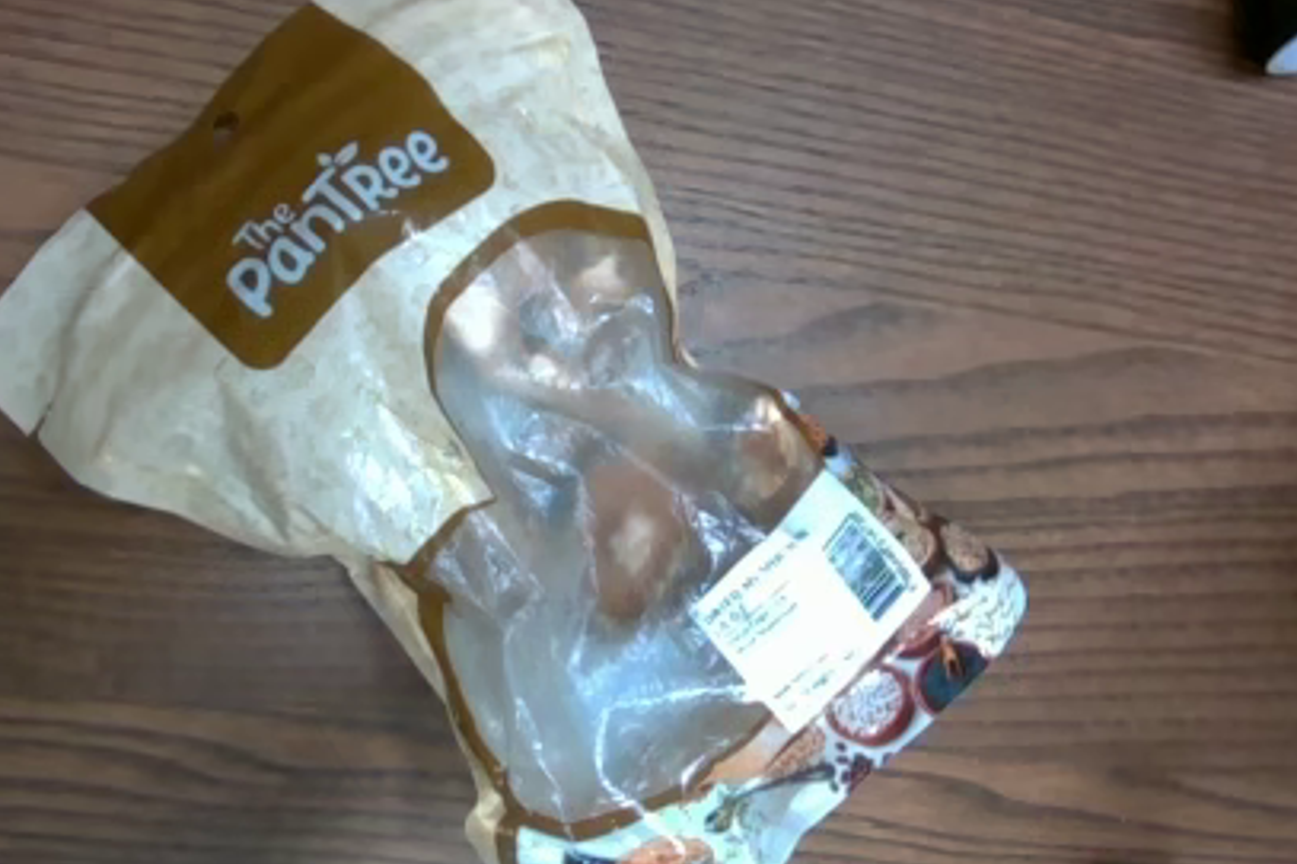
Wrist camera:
Question: Depth reading at the snack bag near (333, 349) (cm)?
Answer: 19.9

Question: how wide the label near (814, 600) is (cm)?
Answer: 4.6

